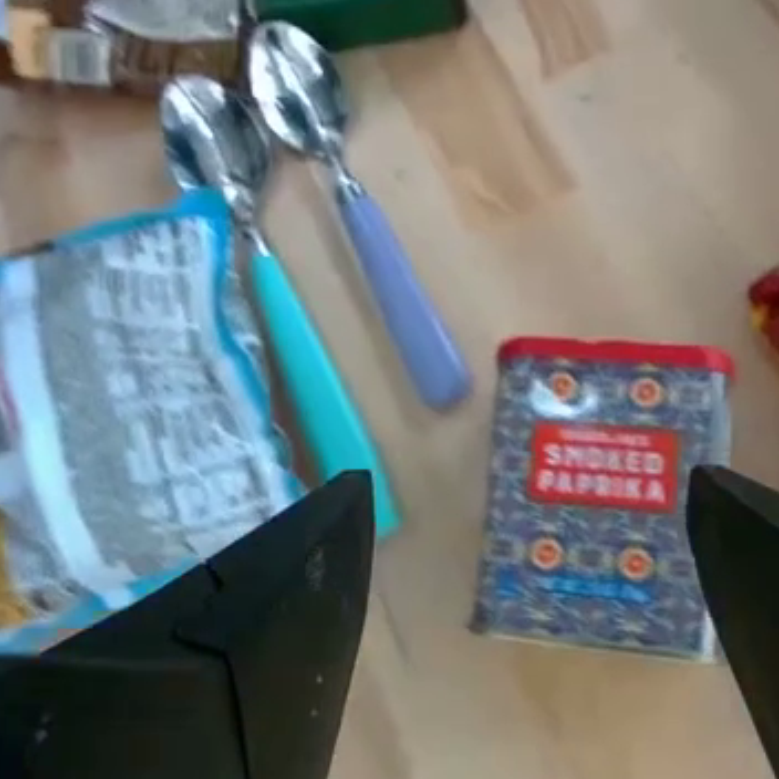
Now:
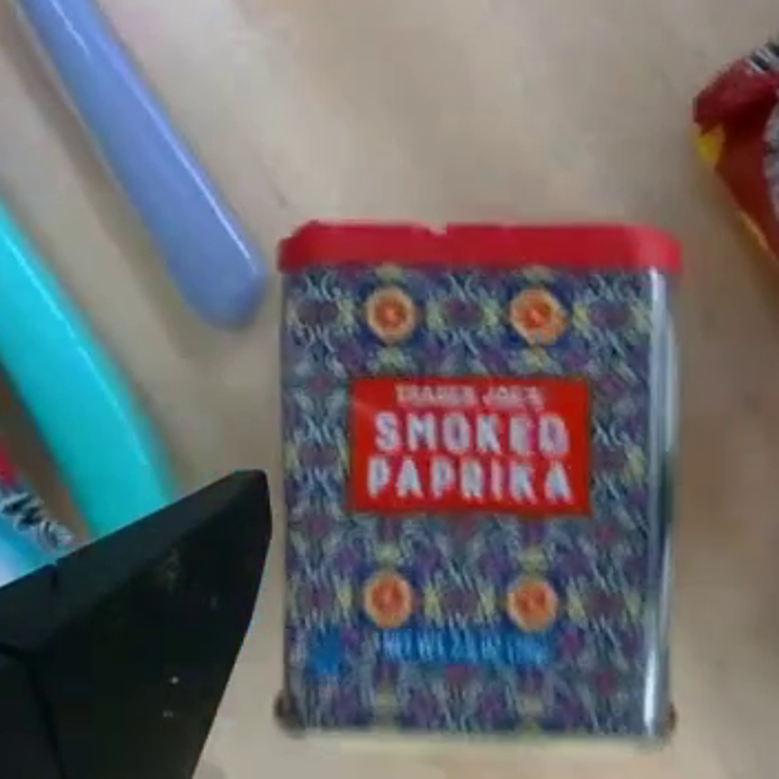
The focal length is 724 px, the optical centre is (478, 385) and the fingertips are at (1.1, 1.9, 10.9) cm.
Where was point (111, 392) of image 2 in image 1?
[364, 442]
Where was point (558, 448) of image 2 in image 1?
[656, 471]
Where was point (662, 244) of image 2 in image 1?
[721, 357]
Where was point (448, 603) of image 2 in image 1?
[583, 559]
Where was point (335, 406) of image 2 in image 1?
[524, 436]
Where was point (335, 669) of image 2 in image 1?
[512, 593]
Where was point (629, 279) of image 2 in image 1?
[703, 376]
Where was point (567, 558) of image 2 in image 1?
[659, 538]
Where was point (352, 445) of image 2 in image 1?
[533, 460]
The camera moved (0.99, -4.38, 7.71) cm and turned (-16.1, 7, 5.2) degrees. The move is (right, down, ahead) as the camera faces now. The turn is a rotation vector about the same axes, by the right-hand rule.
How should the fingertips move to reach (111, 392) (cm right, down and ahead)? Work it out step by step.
Match in image 1: (364, 442)
Lens distortion: small
With the camera's turn undone = (364, 442) rotated by (16.1, -7, -5.2) degrees = (265, 250)
Shift in x = 265 - 111 = 154 px
Pixels from centre = 265 - 478 = -213 px
Depth = (focal length * move right - pixels from centre * move ahead) / shift = (724 * 0.99 - (-213) * 7.71) / 154 = (716.76 - (-1642.23)) / 154 = 2358.99 / 154 = 15.3 cm
Right of the camera = (x - centre x) * depth / focal length = (111 - 478) * 15.3 / 724 = -7.8 cm
Down from the camera = (y - centre y) * depth / focal length = (392 - 385) * 15.3 / 724 = 0.1 cm
From the fingertips = (right, down, depth) - fingertips = (-7.8, 0.1, 15.3) - (1.1, 1.9, 10.9) = (-8.9, -1.8, 4.4) cm
Is that point where the fingertips would close? no
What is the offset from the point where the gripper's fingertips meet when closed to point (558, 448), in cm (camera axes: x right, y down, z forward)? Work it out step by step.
Match in image 1: (656, 471)
Lens distortion: small
With the camera's turn undone = (656, 471) rotated by (16.1, -7, -5.2) degrees = (563, 254)
Shift in y = 254 - 448 = -194 px
Pixels from centre = 254 - 385 = -131 px
Depth = (focal length * move down - pixels from centre * move ahead) / shift = (724 * (-4.38) - (-131) * 7.71) / (-194) = (-3171.12 - (-1010.01)) / (-194) = -2161.11 / (-194) = 11.1 cm
Right of the camera = (x - centre x) * depth / focal length = (558 - 478) * 11.1 / 724 = 1.2 cm
Down from the camera = (y - centre y) * depth / focal length = (448 - 385) * 11.1 / 724 = 1.0 cm
From the fingertips = (right, down, depth) - fingertips = (1.2, 1.0, 11.1) - (1.1, 1.9, 10.9) = (0.1, -0.9, 0.2) cm
Is that point where the fingertips would close? yes
